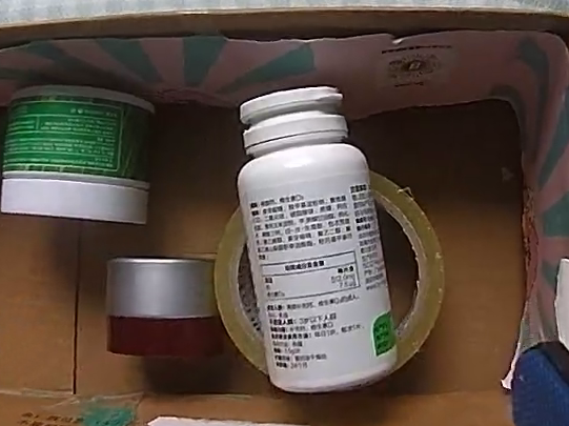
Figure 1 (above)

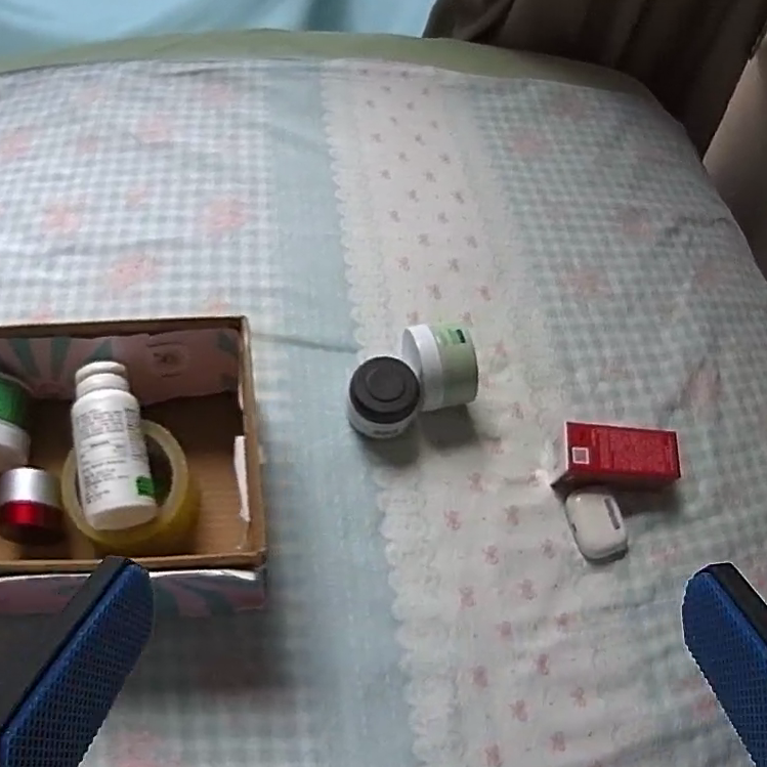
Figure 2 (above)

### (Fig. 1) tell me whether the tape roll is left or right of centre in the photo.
Right

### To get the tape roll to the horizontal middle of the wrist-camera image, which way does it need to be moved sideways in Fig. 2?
Right

